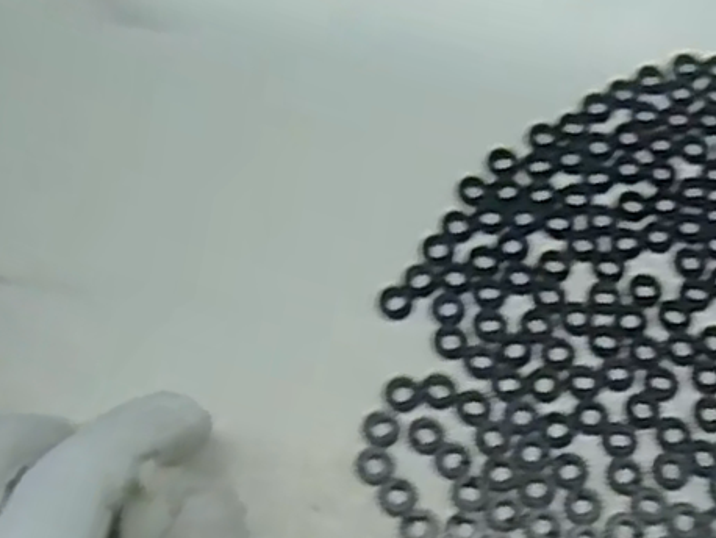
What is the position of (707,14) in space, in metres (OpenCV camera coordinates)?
(0.114, -0.081, 0.334)

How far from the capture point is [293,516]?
26.0 centimetres

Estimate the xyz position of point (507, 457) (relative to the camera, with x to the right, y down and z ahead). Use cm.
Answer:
(4.1, 5.1, 26.6)

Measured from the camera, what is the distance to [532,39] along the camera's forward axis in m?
0.330

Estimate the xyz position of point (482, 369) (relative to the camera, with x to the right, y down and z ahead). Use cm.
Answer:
(3.5, 2.9, 27.9)

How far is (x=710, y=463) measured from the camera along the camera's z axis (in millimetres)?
265

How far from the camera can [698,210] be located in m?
0.303

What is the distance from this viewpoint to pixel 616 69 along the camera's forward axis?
0.326 m

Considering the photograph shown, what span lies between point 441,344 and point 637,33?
0.416 ft

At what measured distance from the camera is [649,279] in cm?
29.1

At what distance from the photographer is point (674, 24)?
333 millimetres

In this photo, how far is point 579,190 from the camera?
30.6 cm

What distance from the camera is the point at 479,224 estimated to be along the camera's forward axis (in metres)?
0.301
